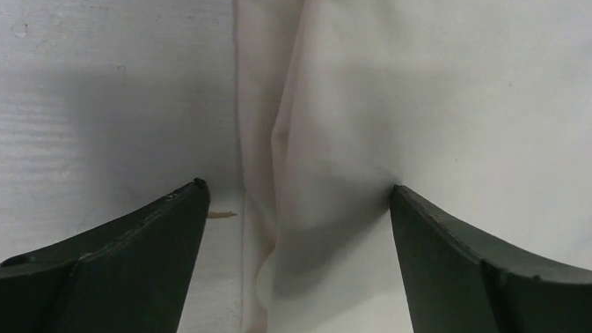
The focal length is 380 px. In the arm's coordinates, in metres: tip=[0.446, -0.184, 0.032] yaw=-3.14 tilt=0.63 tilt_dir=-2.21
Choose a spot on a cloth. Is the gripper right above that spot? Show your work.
Cloth: pixel (462, 58)
Where the gripper would land: (295, 192)
Gap right in the image: about 0.064 m
Gap up in the image: about 0.050 m
Image right, in the arm's axes = (cos(yaw), sin(yaw)) = (cos(-3.14), sin(-3.14)) = (-1.000, -0.002)
Image up, in the arm's axes = (-sin(yaw), cos(yaw)) = (0.002, -1.000)
Move = gap right * image right + gap up * image up = 0.064 * (-1.000, -0.002) + 0.050 * (0.002, -1.000) = (-0.064, -0.050) m
New position = tip + move = (0.446, -0.184) + (-0.064, -0.050) = (0.382, -0.234) m
Length of the move = sqrt((-0.064)^2 + (-0.050)^2) = 0.081 m
Lined up (within 0.02 m)? 0.081 >= 0.02, so no
